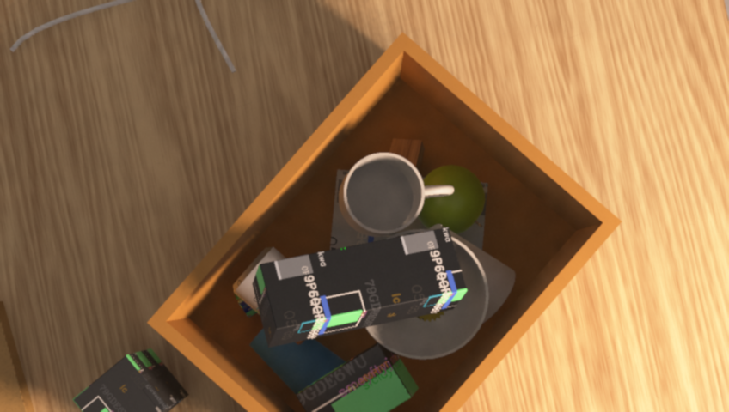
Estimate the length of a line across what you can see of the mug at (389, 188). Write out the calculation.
True size ≈ 9.4 cm
Endpoints: (346, 221), (416, 169)
Size in the image = √((416 − 346)² + (221 − 169)²) = 87 px
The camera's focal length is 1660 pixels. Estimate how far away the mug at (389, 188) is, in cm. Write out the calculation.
Distance from the camera = focal length × true size ÷ size in the image = 1660 × 9.4 ÷ 87 = 179.4 cm
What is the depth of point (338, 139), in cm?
184.9
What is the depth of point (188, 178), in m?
1.932
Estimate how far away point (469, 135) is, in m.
1.907
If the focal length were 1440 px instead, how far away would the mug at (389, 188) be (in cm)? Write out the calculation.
Distance from the camera = focal length × true size ÷ size in the image = 1440 × 9.4 ÷ 87 = 155.6 cm
